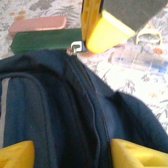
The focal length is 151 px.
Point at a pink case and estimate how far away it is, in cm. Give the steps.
Location: (37, 25)
Edges: (8, 29), (66, 20)
Size in pixels = √((66 − 8)² + (29 − 20)²) = 59 px
Physical size ≈ 16.6 cm
Distance = focal length × physical size / size in pixels = 151 × 16.6 / 59 = 42.5 cm
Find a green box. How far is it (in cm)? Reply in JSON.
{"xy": [47, 40], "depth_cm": 37.6}
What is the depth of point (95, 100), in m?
0.107
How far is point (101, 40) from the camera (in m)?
0.129
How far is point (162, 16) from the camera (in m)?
0.423
